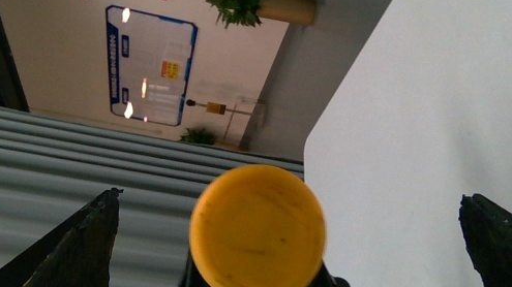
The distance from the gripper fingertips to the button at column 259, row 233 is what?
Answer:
About 1.6 cm straight-line.
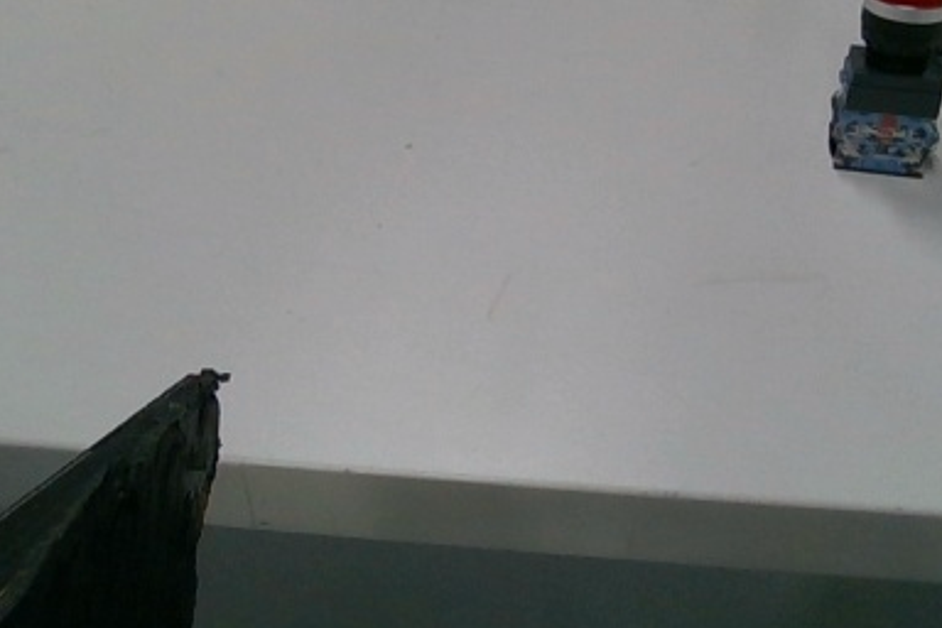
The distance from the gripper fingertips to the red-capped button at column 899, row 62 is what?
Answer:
About 26.8 cm straight-line.
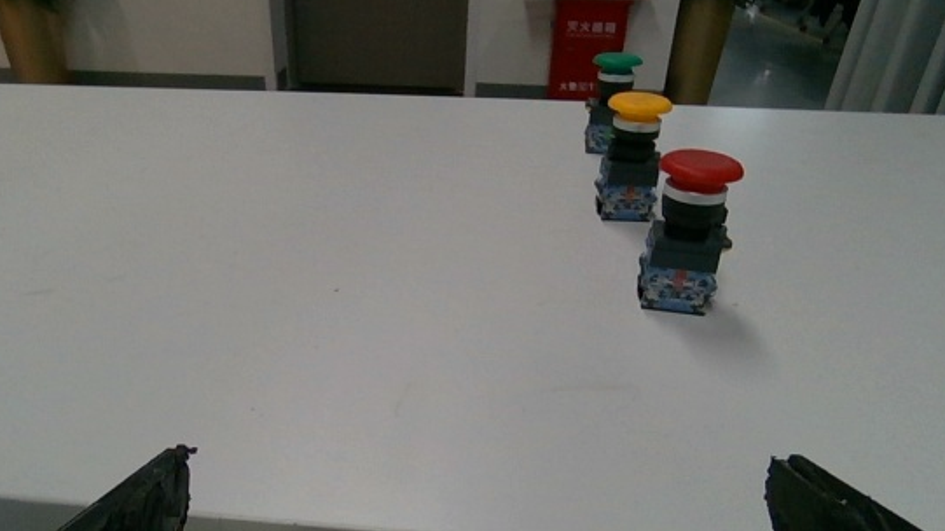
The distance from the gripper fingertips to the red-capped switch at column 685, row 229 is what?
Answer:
About 26.8 cm straight-line.
